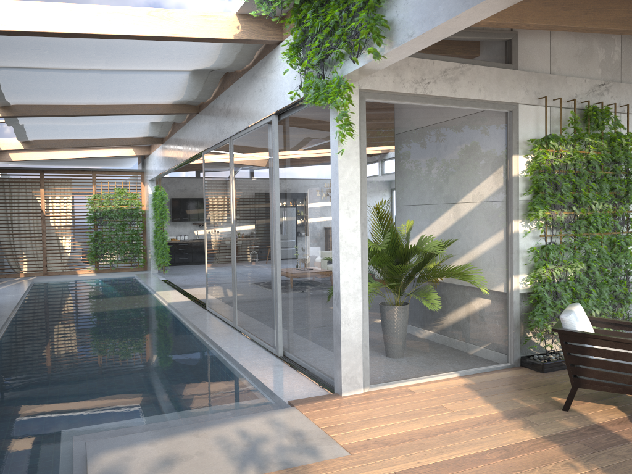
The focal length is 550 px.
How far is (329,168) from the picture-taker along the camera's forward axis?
504 cm

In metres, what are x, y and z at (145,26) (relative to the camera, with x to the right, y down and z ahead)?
(-1.62, -2.01, 5.22)

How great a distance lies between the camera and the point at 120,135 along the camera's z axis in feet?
40.2

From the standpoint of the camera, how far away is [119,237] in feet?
54.2

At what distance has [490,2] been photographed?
9.82ft

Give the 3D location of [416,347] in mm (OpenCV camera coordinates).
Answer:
(934, 1031, 5095)

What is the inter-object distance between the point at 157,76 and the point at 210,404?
4891 mm

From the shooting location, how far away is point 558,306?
547 cm

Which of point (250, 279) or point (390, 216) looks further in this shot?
point (250, 279)

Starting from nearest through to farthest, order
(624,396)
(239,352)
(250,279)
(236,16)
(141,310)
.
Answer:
1. (624,396)
2. (236,16)
3. (239,352)
4. (250,279)
5. (141,310)

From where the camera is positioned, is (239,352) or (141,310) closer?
(239,352)

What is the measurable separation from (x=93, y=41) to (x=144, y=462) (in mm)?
4288

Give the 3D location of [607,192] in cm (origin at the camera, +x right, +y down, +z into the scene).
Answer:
(305, -47, 574)

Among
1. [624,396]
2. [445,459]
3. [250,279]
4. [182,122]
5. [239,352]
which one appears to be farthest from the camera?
[182,122]

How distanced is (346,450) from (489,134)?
334cm

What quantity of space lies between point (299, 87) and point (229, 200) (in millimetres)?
3369

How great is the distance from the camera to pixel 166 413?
465 centimetres

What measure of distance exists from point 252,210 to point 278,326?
1.60 metres

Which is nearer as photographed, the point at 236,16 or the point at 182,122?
the point at 236,16

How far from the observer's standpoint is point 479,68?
5.23 meters

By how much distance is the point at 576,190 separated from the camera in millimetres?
5593

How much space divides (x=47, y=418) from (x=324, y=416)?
2.34 m

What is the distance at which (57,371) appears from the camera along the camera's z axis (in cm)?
600
